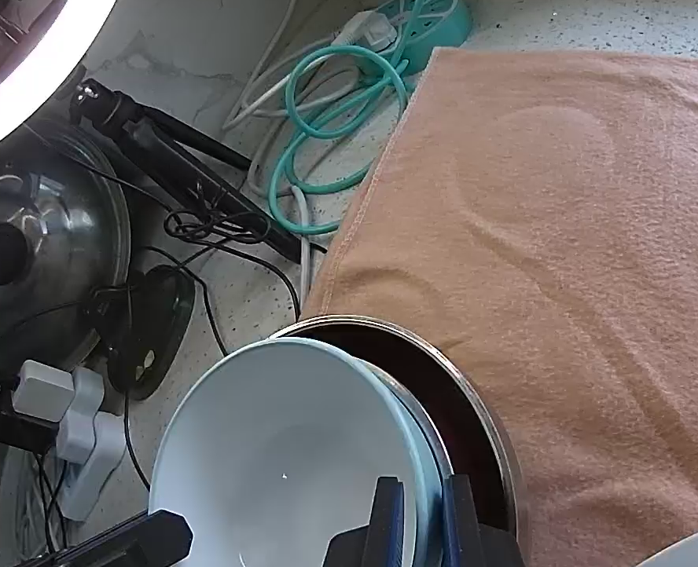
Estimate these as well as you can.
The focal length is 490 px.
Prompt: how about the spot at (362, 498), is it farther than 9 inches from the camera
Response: no

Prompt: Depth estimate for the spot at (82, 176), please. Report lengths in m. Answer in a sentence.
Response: From the lens, the spot at (82, 176) is about 0.500 meters away.

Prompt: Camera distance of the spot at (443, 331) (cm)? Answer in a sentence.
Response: The spot at (443, 331) sits 22.0 centimeters from the camera.

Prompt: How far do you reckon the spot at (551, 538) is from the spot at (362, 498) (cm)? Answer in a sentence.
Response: The distance separating the spot at (551, 538) and the spot at (362, 498) is roughly 7.9 centimeters.

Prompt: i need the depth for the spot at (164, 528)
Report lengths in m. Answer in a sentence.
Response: The spot at (164, 528) is at a depth of 0.144 meters.

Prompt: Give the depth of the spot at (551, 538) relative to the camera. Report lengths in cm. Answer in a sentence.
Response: The spot at (551, 538) is at a depth of 15.3 centimeters.

